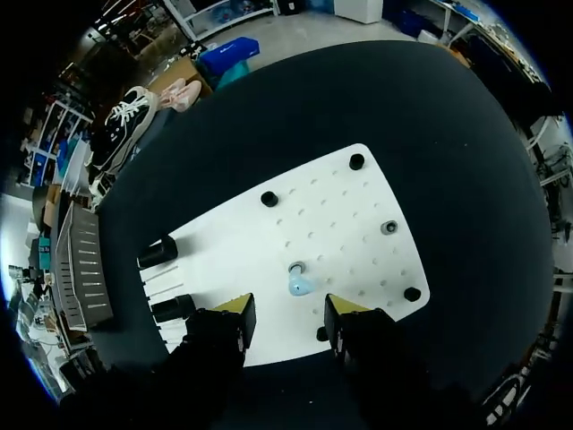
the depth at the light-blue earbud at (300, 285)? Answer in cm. The depth is 11.8 cm.
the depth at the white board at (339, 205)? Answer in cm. Roughly 15.0 cm.
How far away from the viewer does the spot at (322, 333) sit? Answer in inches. It's 5.2 in away.
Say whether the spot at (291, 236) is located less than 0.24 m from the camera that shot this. yes
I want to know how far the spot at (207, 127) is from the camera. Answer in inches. Looks like 7.8 in.
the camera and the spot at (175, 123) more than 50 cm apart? no
